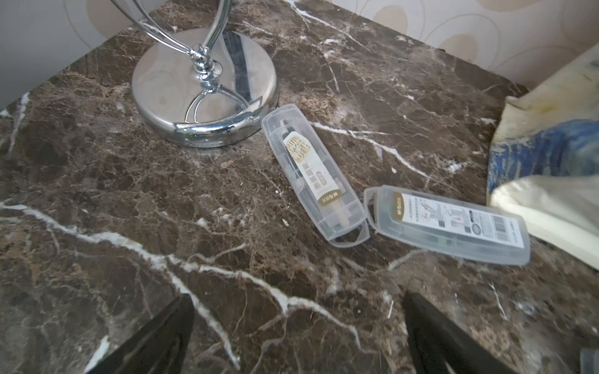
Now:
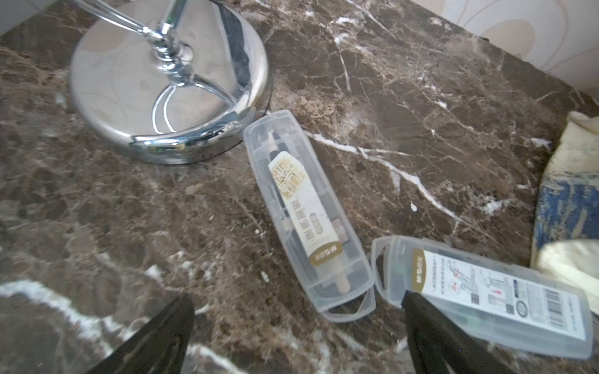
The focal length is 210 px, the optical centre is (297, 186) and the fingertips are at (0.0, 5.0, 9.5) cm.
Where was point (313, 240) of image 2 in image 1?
[320, 189]
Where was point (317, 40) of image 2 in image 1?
[311, 56]
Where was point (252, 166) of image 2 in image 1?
[270, 144]
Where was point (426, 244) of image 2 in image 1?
[403, 190]
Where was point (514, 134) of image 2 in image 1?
[467, 115]
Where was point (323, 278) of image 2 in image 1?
[329, 215]
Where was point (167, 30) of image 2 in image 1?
[206, 50]
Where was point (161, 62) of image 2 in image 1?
[199, 74]
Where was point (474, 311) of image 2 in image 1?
[441, 232]
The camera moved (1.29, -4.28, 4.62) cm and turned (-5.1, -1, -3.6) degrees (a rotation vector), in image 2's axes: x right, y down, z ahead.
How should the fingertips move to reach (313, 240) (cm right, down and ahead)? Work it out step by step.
In image 1: (320, 189)
Lens distortion: small
Without the rotation = (320, 189) rotated by (5.1, 1, 3.6) degrees = (324, 172)
Disparity in y = 172 - 240 = -68 px
Pixels from centre = 172 - 186 = -14 px
Depth = (focal length · move down - pixels from centre · move ahead) / disparity = (210 · (-4.28) - (-14) · 4.62) / (-68) = (-898.8 - (-64.68)) / (-68) = -834.12 / (-68) = 12.3 cm
Right of the camera ≈ 1.0 cm
Down from the camera ≈ 3.0 cm
Offset = (right, down, depth) - fingertips = (1.0, 3.0, 12.3) - (0.0, 5.0, 9.5) = (1.0, -2.0, 2.8) cm
Between the fingers? no
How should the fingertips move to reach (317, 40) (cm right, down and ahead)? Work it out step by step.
In image 1: (311, 56)
Lens distortion: small, but non-square pixels can throw off triangulation
Depth ≈ 20.8 cm
Right of the camera ≈ 2.1 cm
Down from the camera ≈ -13.6 cm
Offset = (right, down, depth) - fingertips = (2.1, -13.6, 20.8) - (0.0, 5.0, 9.5) = (2.1, -18.6, 11.3) cm
Between the fingers? no
